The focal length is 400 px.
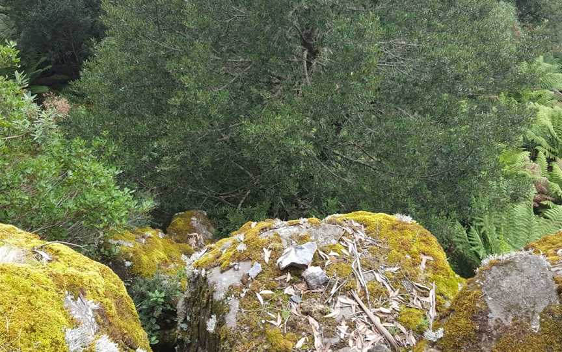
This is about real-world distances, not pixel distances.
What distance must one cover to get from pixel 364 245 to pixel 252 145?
2.81 m

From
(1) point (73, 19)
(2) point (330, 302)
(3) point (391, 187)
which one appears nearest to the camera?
(2) point (330, 302)

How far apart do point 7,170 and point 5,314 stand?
2537 millimetres

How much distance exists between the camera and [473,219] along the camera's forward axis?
6.82 meters

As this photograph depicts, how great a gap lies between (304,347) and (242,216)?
372cm

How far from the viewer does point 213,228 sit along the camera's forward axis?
6.23 m

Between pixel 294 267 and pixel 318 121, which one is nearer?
pixel 294 267

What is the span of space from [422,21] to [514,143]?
240 cm

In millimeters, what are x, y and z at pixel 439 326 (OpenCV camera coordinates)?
(789, 753, 2014)

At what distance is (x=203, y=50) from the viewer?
5.82 m

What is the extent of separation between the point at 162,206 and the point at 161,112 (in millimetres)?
1604

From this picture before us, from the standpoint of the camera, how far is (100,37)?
1672cm

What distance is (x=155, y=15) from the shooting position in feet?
21.8

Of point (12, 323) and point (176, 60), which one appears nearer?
point (12, 323)

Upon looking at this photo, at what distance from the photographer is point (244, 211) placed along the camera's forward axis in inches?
243

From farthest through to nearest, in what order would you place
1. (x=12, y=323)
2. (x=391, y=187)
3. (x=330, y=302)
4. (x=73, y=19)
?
(x=73, y=19) > (x=391, y=187) > (x=330, y=302) > (x=12, y=323)

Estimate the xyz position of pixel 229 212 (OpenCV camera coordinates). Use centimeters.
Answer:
(-77, 54, 610)

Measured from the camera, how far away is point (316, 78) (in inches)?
227

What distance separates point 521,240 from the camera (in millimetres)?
6312

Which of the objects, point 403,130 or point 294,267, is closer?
point 294,267

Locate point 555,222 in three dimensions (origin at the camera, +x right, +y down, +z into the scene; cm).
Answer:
(431, 73, 635)

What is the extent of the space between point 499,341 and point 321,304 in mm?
1011

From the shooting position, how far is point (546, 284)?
5.98 feet
